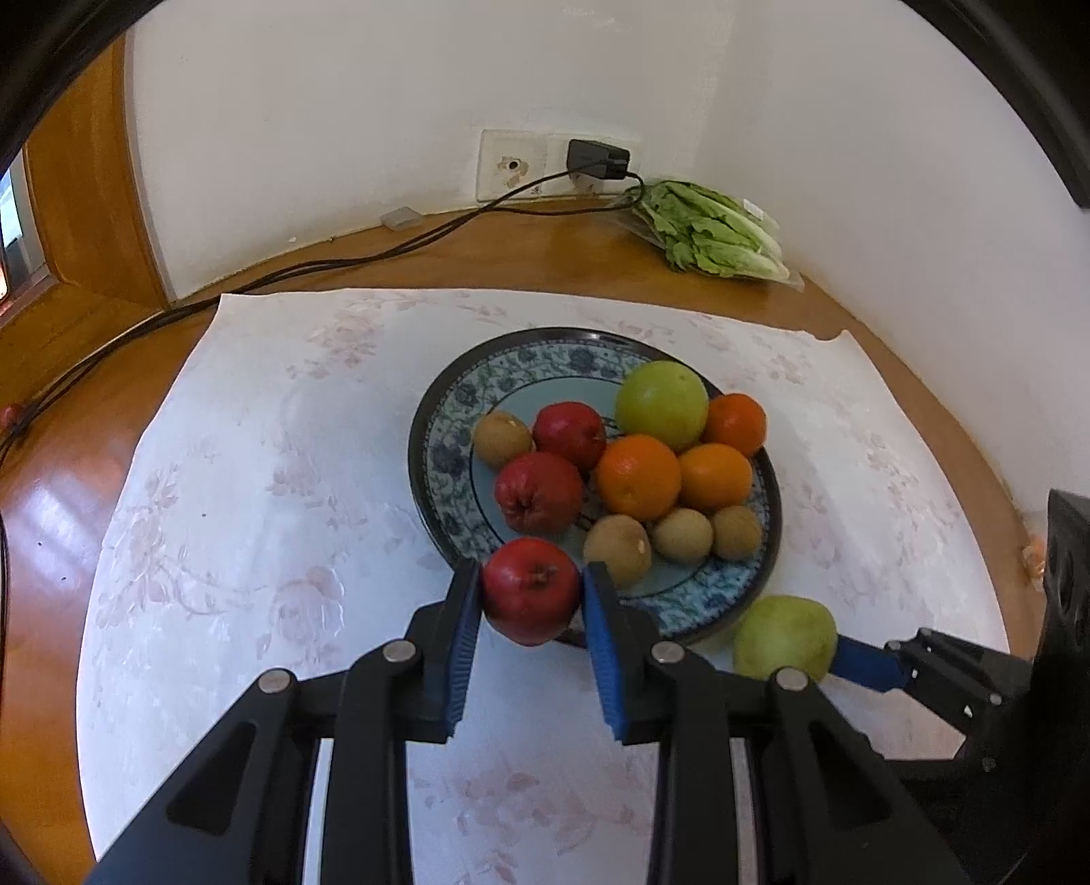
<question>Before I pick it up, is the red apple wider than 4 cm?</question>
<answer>No.</answer>
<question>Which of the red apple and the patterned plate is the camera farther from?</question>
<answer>The patterned plate.</answer>
